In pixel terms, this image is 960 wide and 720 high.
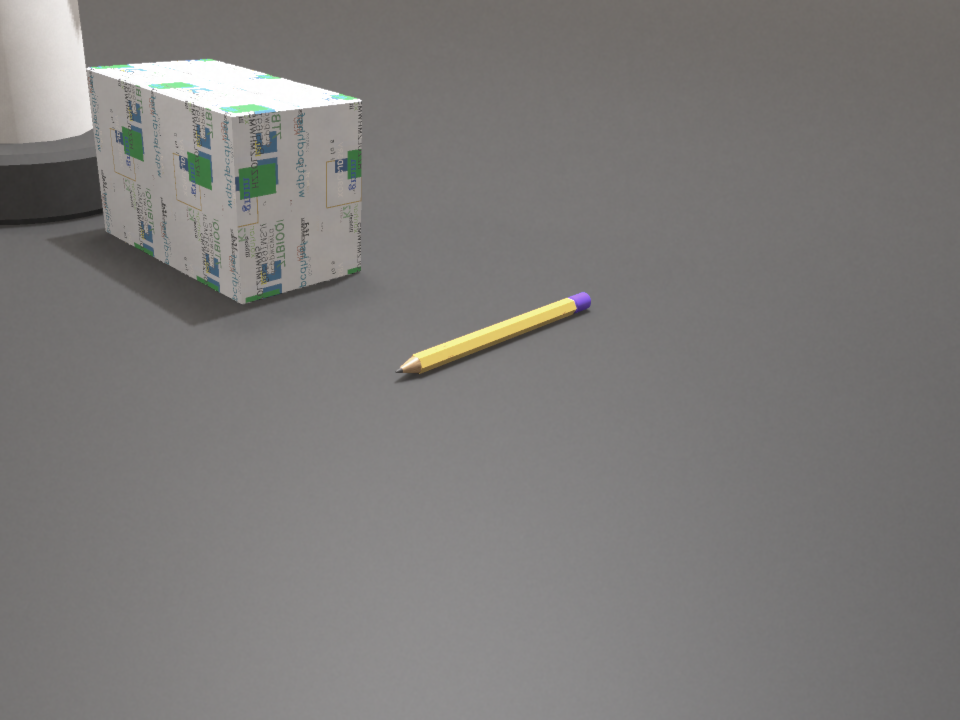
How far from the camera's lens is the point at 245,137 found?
1.177 feet

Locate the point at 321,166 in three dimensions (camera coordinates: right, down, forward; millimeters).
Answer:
(-67, -82, 391)

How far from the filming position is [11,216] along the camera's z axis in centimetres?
45.1

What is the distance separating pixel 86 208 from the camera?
0.47m

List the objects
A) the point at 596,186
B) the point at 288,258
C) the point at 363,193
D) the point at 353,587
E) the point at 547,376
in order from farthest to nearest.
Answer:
1. the point at 596,186
2. the point at 363,193
3. the point at 288,258
4. the point at 547,376
5. the point at 353,587

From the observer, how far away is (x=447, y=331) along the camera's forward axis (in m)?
0.38

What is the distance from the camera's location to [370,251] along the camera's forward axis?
45.5cm

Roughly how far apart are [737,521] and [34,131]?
1.293 ft

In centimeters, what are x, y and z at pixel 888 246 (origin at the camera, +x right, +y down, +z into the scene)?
(23.0, -6.4, 51.7)

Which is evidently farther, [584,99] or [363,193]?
[584,99]

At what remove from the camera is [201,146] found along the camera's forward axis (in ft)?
1.22

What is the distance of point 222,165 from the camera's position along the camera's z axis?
1.198ft

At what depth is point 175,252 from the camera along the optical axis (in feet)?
1.35

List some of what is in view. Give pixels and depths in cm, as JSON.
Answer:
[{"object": "box", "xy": [230, 173], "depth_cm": 36.3}]

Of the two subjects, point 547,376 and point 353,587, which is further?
point 547,376

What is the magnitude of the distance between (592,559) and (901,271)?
0.32m

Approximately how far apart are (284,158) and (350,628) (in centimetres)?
22.0

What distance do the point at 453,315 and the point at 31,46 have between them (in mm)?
254
